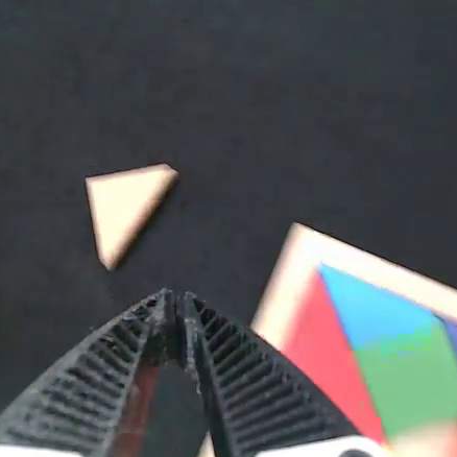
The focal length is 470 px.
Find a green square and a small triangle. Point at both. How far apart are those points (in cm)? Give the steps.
Green square: pixel (418, 388), depth ≈ 17.9 cm
Small triangle: pixel (375, 315), depth ≈ 18.4 cm
Difference across the image ≈ 3.0 cm
Depth difference = 18.4 − 17.9 = 0.5 cm
Total distance = √(difference across the image² + depth difference²) = √(3.0² + 0.5²) = 3.0 cm
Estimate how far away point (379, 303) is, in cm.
18.5
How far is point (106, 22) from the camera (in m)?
0.209
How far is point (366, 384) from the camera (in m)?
0.182
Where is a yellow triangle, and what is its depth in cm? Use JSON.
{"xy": [124, 197], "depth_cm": 20.1}
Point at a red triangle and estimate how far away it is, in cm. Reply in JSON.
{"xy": [316, 349], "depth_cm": 18.6}
